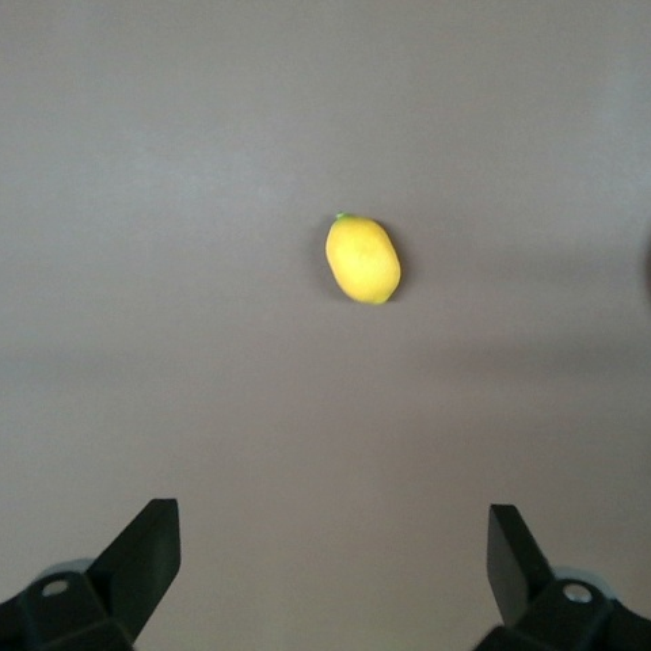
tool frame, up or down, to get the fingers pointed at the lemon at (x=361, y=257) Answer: up
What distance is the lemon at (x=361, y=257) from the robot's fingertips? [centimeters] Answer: 33.7 cm
